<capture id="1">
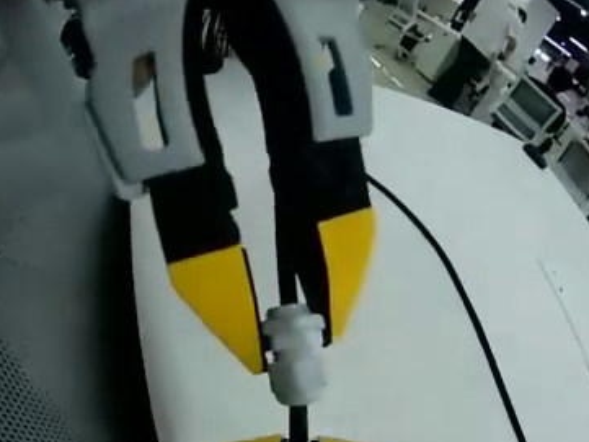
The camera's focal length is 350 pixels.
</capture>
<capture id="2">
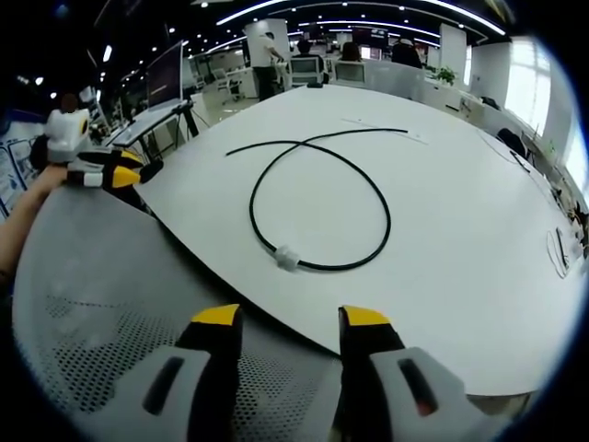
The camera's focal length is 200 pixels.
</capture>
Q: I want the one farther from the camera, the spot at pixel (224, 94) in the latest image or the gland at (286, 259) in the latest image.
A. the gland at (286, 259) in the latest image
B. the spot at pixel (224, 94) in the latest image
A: B
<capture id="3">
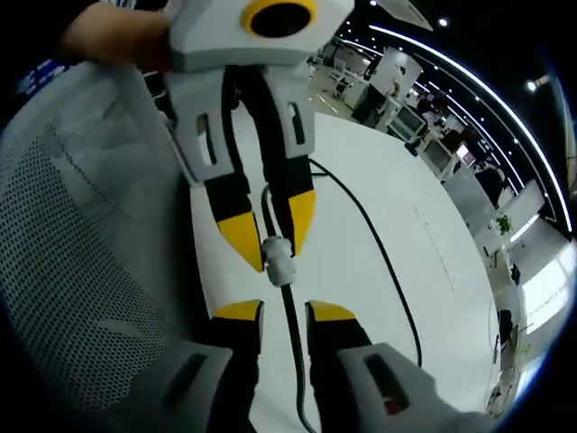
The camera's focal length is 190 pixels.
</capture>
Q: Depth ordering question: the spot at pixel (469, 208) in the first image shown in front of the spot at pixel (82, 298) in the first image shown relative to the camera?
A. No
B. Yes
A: A
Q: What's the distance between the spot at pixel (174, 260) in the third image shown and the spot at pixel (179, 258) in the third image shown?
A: 8 mm
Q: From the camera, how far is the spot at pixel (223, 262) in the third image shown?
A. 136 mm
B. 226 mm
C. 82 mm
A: B
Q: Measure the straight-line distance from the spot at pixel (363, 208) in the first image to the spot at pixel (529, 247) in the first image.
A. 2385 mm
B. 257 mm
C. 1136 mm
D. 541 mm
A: D
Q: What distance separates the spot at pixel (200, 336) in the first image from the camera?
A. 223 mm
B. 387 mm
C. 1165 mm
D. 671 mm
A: A
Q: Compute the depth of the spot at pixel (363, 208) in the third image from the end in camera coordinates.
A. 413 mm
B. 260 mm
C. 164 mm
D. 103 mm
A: D
